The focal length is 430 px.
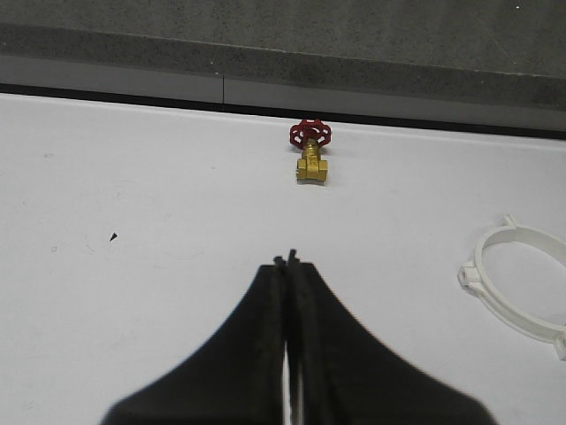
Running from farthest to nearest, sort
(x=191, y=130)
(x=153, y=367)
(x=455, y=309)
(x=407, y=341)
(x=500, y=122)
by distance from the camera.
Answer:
(x=500, y=122) → (x=191, y=130) → (x=455, y=309) → (x=407, y=341) → (x=153, y=367)

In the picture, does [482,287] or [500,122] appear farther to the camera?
[500,122]

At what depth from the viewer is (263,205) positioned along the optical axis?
0.472 m

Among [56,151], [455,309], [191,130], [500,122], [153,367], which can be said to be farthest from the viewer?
[500,122]

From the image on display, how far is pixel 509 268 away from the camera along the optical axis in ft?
1.451

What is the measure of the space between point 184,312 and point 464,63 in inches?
17.64

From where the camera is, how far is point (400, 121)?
61.2 centimetres

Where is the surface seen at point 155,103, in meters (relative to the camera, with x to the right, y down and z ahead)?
(-0.175, -0.122, 0.593)

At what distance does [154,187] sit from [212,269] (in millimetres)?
130

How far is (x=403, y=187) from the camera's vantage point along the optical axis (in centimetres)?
51.8

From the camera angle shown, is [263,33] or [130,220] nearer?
[130,220]

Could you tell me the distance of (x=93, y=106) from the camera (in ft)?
1.880

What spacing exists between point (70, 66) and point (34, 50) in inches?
1.68

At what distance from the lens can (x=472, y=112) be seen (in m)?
0.598

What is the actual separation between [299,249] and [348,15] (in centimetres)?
28.5

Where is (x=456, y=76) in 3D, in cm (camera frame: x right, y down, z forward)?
(22.0, -14.8, 55.6)

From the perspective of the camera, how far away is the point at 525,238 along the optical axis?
0.467 metres

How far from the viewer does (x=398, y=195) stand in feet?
1.663

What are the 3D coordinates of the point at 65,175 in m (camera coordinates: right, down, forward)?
(-0.237, -0.018, 0.474)

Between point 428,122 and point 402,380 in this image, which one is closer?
point 402,380

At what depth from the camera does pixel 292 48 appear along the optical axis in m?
0.535

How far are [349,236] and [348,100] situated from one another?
0.718ft

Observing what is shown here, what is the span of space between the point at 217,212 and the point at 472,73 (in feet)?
1.198
